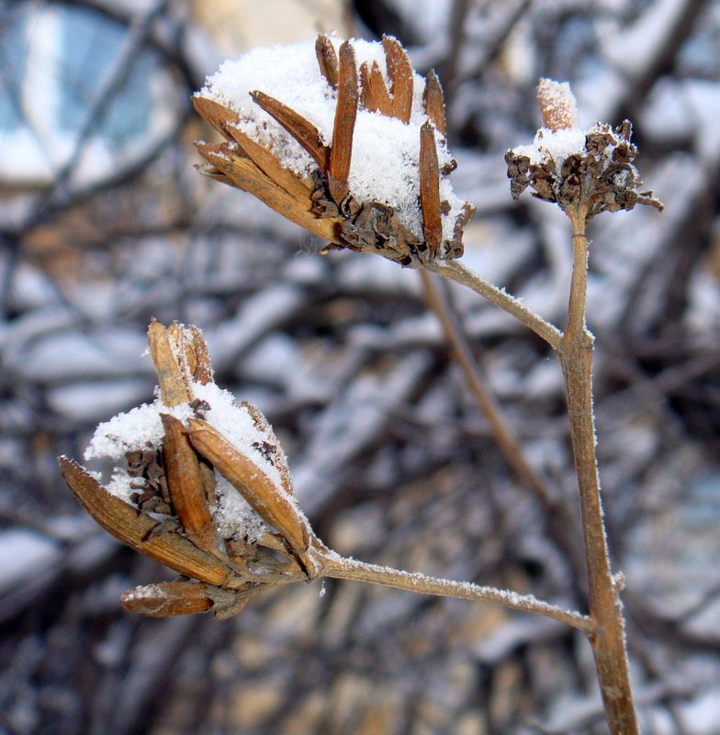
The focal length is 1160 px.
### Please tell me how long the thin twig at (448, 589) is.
2.3 centimetres

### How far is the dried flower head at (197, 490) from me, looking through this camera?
9.3 centimetres

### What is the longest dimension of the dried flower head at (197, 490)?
2.4 centimetres

